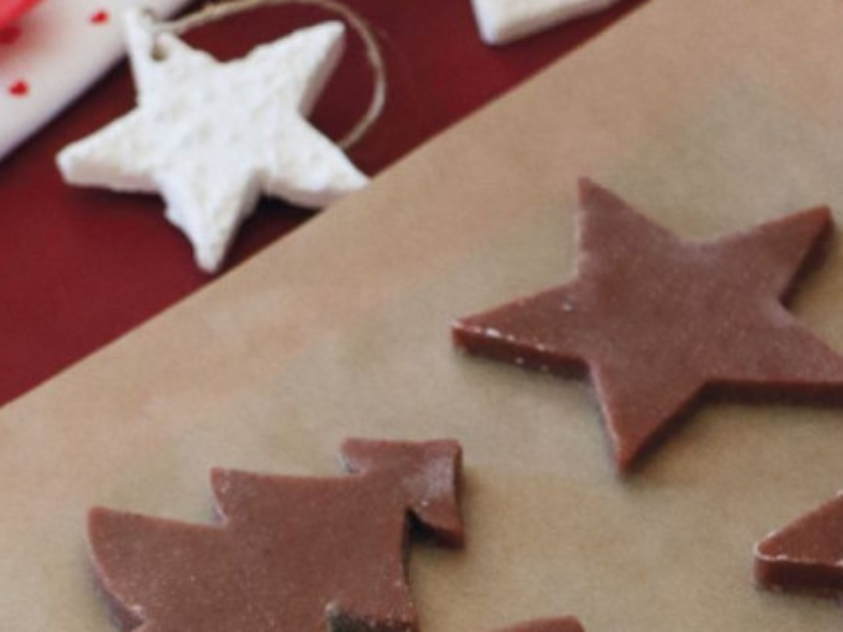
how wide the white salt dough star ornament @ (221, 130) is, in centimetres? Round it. Around 6cm.
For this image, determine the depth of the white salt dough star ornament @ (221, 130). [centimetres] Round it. Around 56cm.
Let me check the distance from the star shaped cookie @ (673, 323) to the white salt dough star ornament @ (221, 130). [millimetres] Around 90mm.
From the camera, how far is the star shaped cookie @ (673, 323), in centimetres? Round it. Around 53cm.
